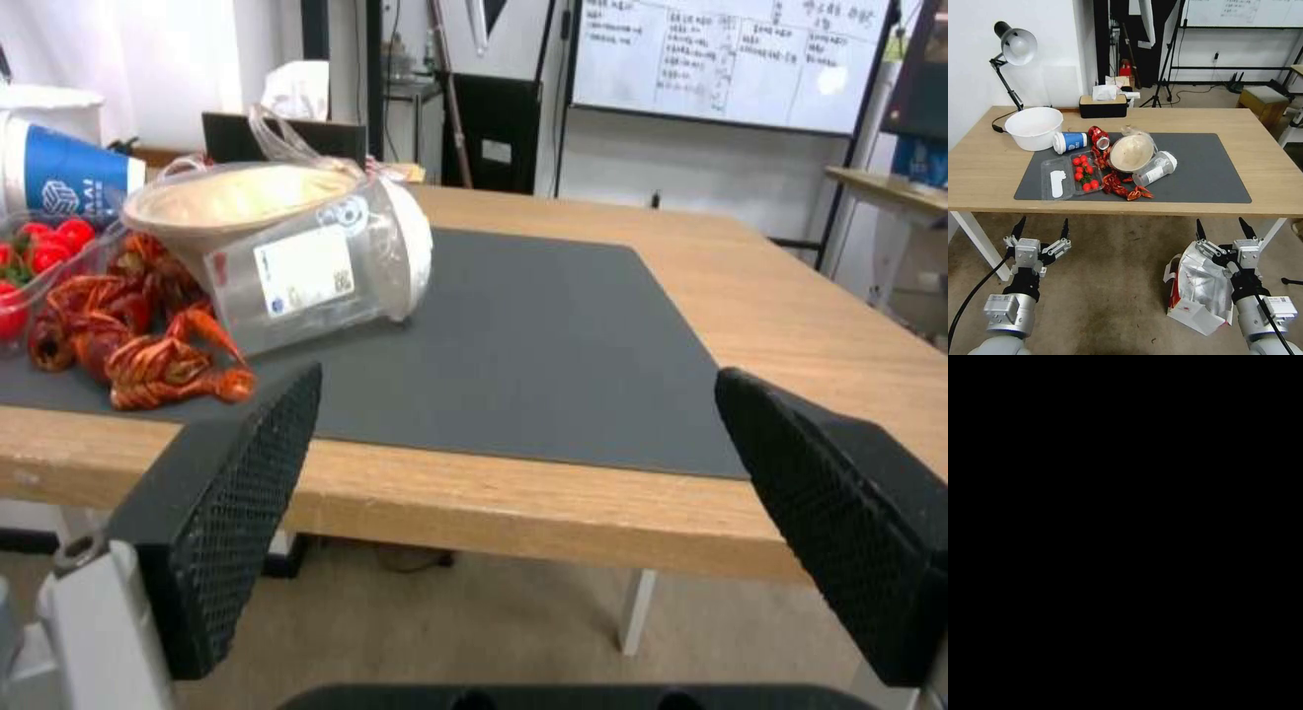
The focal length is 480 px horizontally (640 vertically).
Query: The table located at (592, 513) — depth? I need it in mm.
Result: Roughly 240 mm from the viewpoint.
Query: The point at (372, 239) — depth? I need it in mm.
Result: Its depth is about 339 mm.
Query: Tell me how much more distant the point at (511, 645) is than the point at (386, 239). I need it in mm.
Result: Just about 730 mm.
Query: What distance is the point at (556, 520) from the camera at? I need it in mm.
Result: Its depth is about 236 mm.
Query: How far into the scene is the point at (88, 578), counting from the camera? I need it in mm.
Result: Its depth is about 61 mm.
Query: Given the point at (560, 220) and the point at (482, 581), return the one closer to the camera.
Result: The point at (560, 220) is closer.
